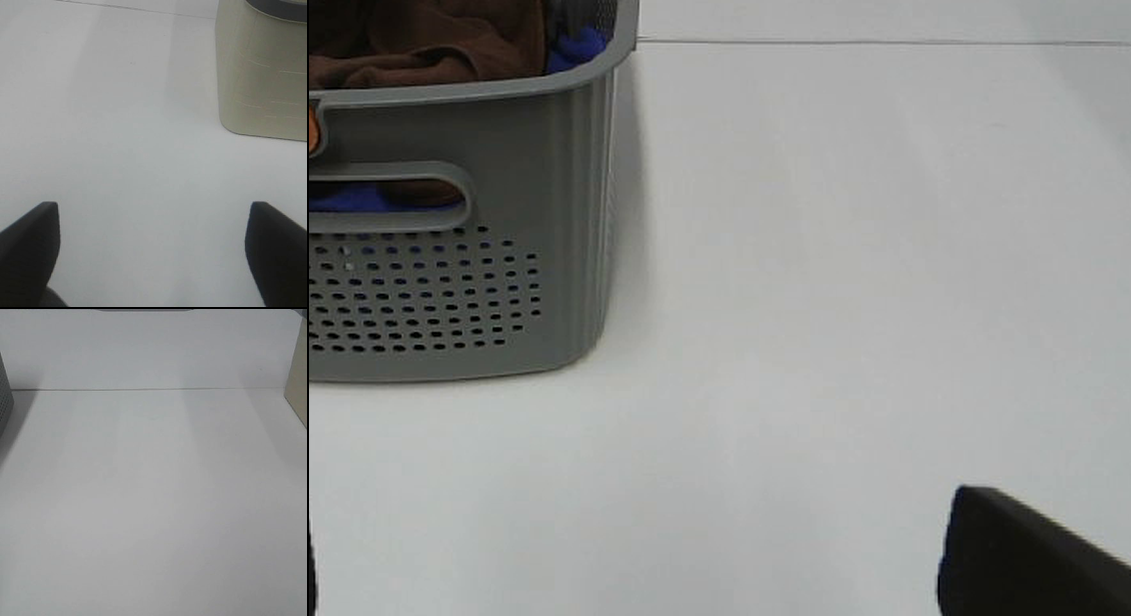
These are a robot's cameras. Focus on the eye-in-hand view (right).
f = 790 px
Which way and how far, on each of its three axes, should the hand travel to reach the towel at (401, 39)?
left by 12.6 cm, up by 7.2 cm and forward by 39.2 cm
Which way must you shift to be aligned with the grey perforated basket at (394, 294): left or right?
left
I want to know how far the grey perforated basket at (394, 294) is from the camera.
38.0 cm
